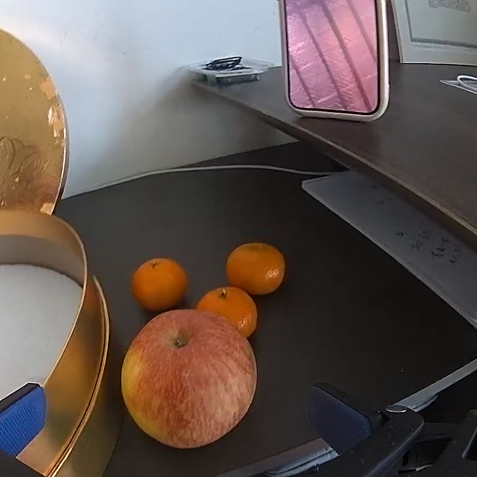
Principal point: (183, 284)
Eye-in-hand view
Q: Tell me the coordinates of the apple in the camera's frame of reference, where the axes are x right, y down, z forward, in centimetres.
A: [0.4, 4.4, 20.2]
